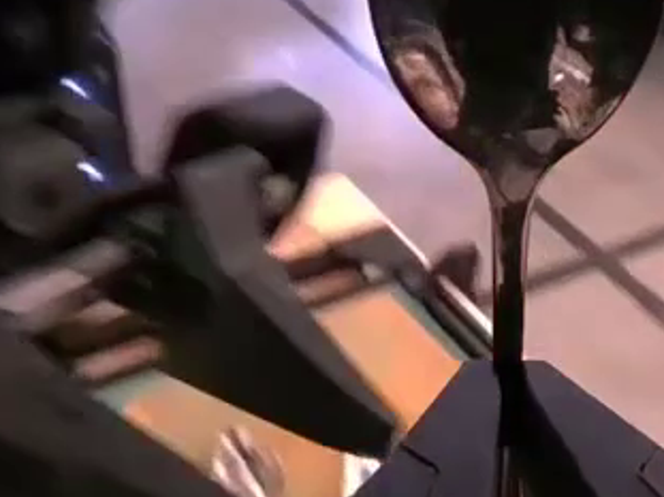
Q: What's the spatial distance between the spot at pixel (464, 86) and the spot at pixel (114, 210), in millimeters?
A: Approx. 104 mm.
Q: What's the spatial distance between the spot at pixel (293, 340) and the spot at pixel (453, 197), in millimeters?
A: Approx. 2128 mm.
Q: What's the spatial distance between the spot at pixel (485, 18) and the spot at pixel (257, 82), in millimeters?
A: Approx. 2831 mm.
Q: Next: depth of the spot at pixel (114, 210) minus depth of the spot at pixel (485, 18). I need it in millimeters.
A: Approx. 79 mm.
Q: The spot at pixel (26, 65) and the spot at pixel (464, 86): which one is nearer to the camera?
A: The spot at pixel (464, 86).
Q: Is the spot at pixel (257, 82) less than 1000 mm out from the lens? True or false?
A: False.
